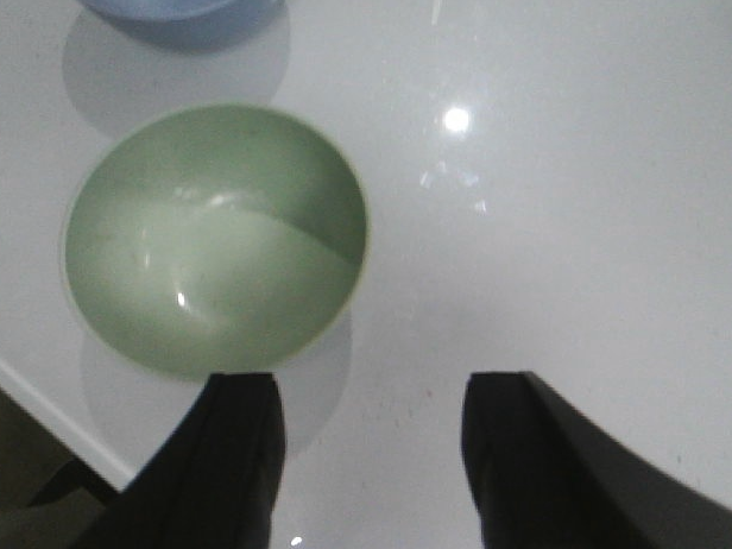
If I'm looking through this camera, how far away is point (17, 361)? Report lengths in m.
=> 0.298
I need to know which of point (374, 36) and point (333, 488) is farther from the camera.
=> point (374, 36)
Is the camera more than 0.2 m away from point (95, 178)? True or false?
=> True
